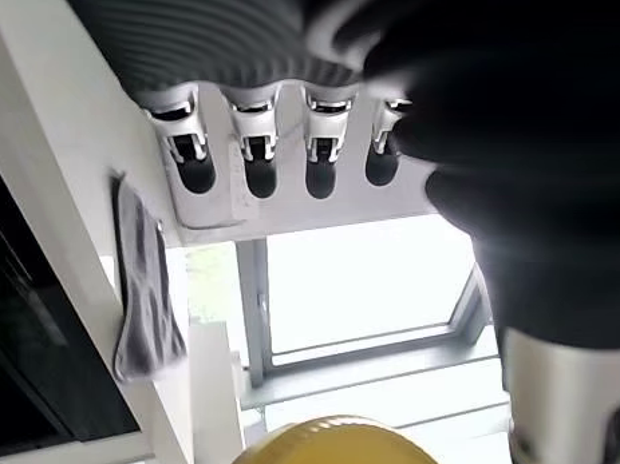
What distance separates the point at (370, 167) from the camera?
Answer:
182 millimetres
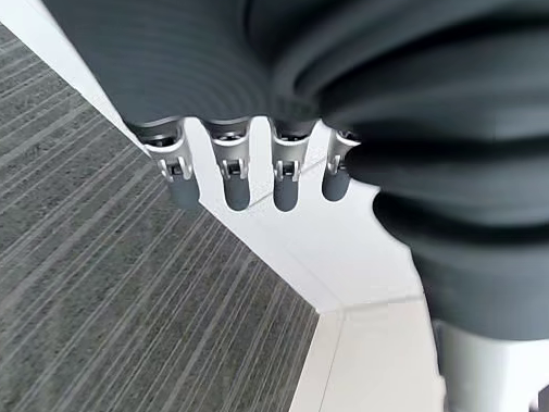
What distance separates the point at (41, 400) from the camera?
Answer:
492 millimetres
